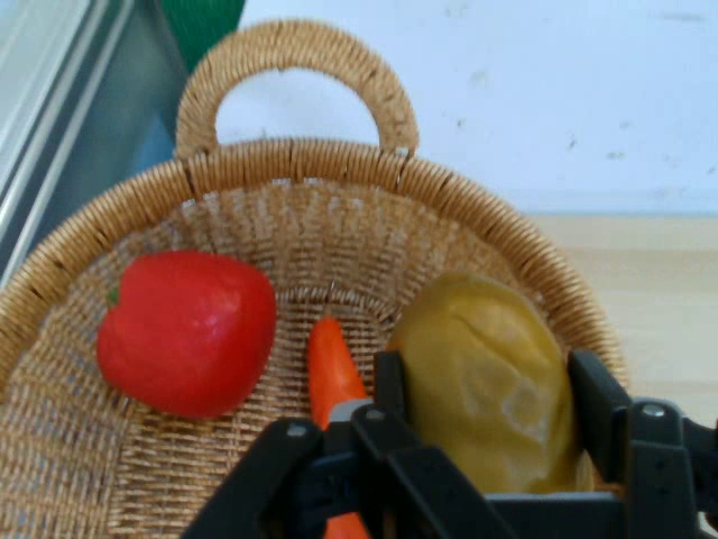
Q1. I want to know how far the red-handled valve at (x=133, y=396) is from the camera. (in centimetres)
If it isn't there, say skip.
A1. skip

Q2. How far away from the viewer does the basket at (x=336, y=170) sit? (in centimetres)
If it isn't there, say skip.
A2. Around 31.8 cm

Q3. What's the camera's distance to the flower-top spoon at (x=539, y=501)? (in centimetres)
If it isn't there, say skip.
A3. skip

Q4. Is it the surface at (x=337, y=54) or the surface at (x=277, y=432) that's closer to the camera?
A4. The surface at (x=277, y=432)

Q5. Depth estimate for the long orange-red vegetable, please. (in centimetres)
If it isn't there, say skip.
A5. Around 30.4 cm

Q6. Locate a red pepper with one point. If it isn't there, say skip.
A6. (x=184, y=330)

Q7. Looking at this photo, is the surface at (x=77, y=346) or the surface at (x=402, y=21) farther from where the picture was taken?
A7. The surface at (x=402, y=21)

